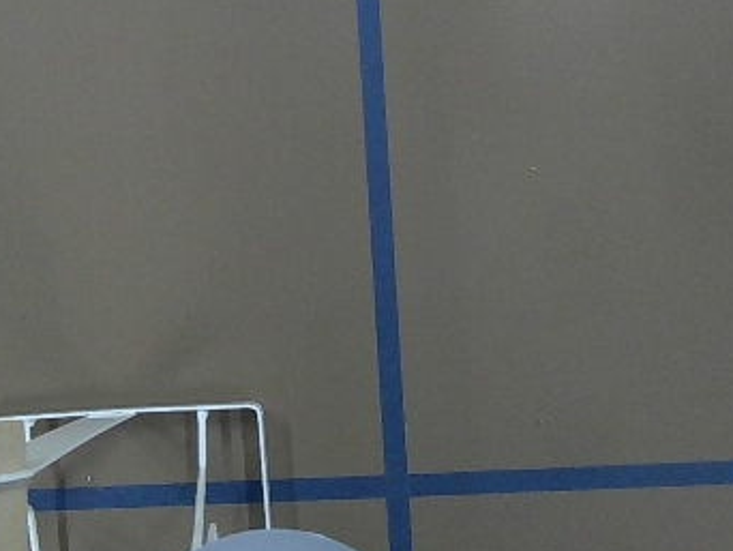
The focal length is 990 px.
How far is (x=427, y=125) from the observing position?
1.498 ft

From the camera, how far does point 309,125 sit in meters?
0.455

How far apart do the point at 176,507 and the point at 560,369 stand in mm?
183

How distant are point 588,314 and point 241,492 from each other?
0.572 feet

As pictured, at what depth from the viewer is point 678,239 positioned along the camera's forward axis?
45.8 centimetres

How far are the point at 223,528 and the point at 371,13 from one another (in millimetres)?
244

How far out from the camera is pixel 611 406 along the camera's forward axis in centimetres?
45.5

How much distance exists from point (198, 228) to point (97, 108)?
7.4 cm

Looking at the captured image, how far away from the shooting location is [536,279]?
0.456 meters

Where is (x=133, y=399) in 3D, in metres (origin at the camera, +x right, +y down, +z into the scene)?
(-0.106, 0.057, 0.448)

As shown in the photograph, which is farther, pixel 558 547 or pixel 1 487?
pixel 558 547

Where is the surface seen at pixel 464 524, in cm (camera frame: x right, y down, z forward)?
(4.3, 11.1, 45.1)

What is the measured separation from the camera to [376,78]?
0.457 meters

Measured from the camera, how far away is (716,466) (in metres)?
0.455

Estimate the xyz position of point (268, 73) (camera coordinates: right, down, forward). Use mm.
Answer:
(-45, -93, 455)

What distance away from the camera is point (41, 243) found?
1.474 ft

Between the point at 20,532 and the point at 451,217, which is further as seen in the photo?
the point at 451,217

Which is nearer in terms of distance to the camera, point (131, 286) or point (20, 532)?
point (20, 532)

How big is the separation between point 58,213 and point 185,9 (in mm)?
111

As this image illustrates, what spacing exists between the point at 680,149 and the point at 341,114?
15.0 cm

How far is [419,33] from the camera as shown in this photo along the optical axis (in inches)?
18.03
